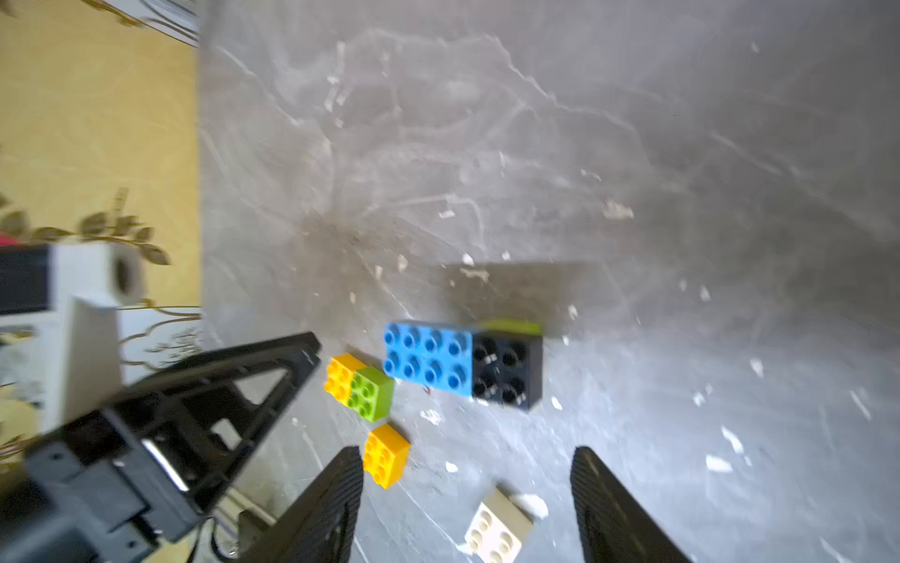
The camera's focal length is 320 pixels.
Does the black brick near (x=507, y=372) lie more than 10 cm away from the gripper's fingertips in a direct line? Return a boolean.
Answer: false
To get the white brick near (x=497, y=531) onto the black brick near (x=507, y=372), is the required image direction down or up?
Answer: up
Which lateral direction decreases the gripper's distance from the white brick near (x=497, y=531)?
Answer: right
